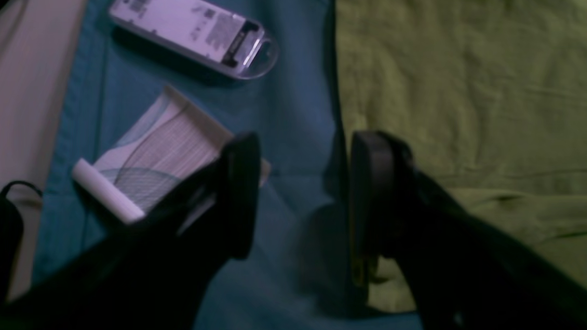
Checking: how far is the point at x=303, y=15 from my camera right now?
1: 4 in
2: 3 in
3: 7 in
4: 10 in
4
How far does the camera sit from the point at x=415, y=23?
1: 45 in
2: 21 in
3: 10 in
3
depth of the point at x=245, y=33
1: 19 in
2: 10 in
2
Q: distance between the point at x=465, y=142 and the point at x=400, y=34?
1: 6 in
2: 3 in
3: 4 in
3
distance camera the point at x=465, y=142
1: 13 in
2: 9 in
2
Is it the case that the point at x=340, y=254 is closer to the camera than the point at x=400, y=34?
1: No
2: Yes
2
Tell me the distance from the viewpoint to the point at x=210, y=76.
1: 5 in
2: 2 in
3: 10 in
3
